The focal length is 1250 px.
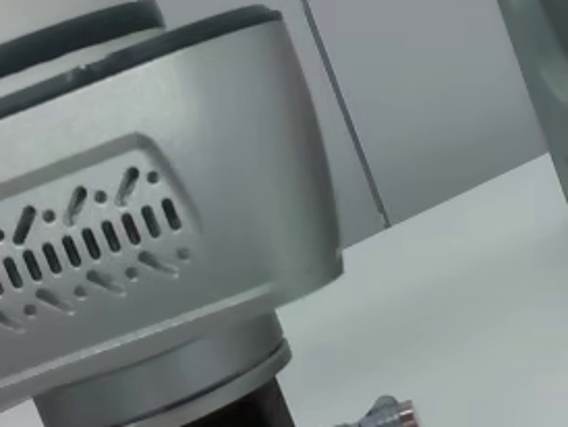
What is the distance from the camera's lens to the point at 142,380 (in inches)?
9.31

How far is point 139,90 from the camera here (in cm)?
21.7

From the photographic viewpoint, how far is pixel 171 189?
220 millimetres

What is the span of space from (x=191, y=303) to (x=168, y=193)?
21 mm

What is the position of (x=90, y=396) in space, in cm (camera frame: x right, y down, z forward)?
(-3.7, 3.5, 23.9)

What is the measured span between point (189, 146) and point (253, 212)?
0.054 feet

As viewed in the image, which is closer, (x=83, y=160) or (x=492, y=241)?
(x=83, y=160)

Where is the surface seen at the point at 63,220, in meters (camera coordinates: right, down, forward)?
(-0.039, 0.001, 0.221)

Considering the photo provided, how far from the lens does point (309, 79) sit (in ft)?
2.695

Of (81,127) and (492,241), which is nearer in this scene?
(81,127)

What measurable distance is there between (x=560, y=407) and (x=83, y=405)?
0.332m

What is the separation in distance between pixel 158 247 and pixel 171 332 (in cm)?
1.6

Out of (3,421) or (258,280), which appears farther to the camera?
(3,421)

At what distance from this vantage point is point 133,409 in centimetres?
23.9

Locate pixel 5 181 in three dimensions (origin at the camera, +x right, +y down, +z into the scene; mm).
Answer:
(-49, -6, 220)

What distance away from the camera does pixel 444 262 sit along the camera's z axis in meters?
0.700

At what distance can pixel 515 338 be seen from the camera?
1.947 feet

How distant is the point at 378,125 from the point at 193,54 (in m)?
0.624

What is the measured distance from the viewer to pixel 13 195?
0.220m

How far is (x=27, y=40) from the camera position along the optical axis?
9.31 inches
